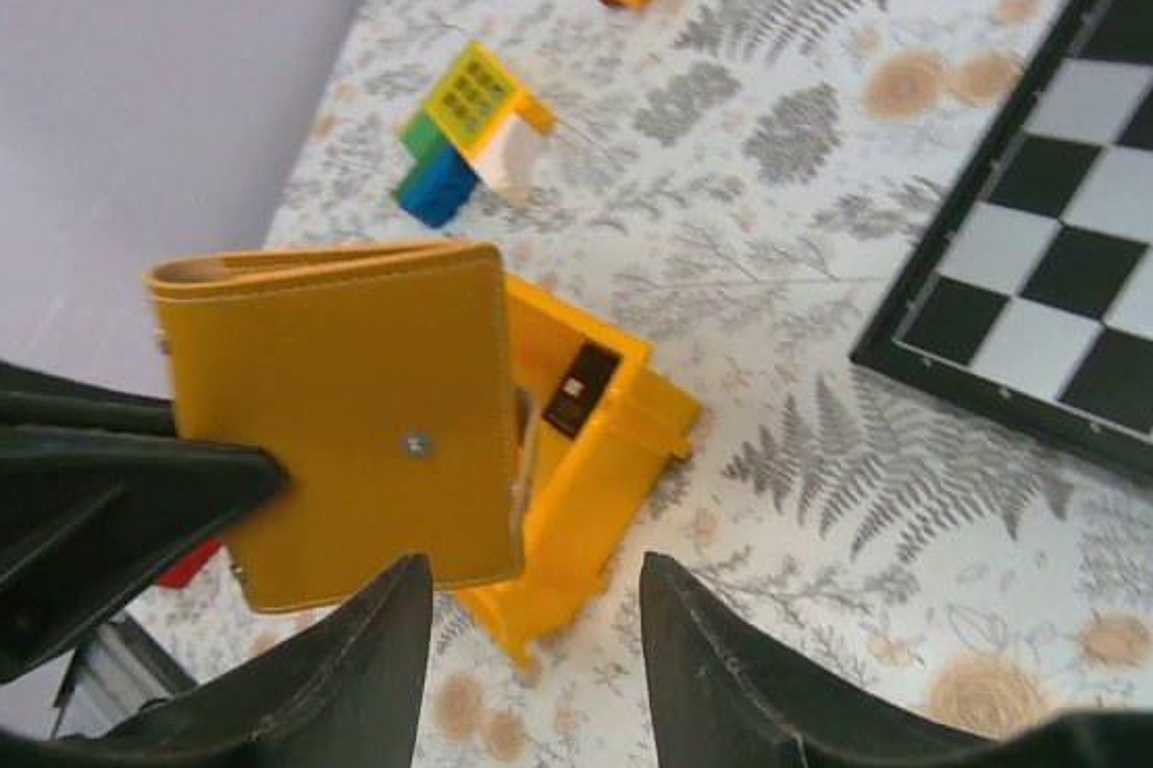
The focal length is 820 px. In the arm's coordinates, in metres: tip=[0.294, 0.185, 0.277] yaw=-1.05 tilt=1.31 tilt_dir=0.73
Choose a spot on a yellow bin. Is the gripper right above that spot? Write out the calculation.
Yellow bin: at (604, 446)
Going straight down, the gripper lands at: (925, 695)
Error right in the image ~ -0.110 m
Error up in the image ~ 0.117 m
Image right, in the arm's axes = (cos(yaw), sin(yaw)) = (cos(-1.05), sin(-1.05)) = (0.498, -0.867)
Image up, in the arm's axes = (-sin(yaw), cos(yaw)) = (0.867, 0.498)
Move = error right * image right + error up * image up = -0.110 * (0.498, -0.867) + 0.117 * (0.867, 0.498) = (0.047, 0.154) m
Target = tip + move = (0.294, 0.185) + (0.047, 0.154) = (0.341, 0.339) m
Distance to move = sqrt(0.047**2 + 0.154**2) = 0.161 m
Lined up (within 0.02 m)? 0.161 >= 0.02, so no
